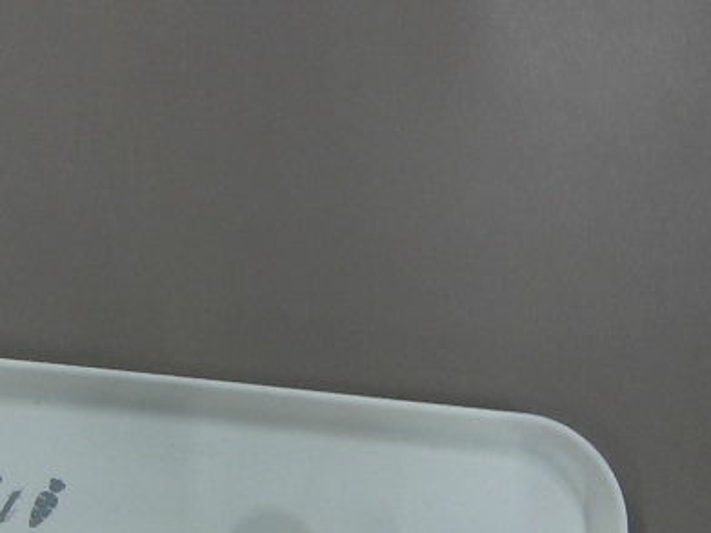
How far from pixel (582, 222) is pixel (555, 197), in inches? Just the number. 0.6
Estimate the camera's range to pixel (457, 237). Report lengths in inches. Just the number. 13.1
If I'm looking through this camera, how far away is pixel (582, 222), in inches? Just the number. 13.4
What is the Euclidean distance between pixel (37, 239) and pixel (610, 131), in inches? Just the number. 9.2
Tell me how far into the scene pixel (566, 375) sits, measured from the camera. Report lengths in inches. Just the number. 12.5
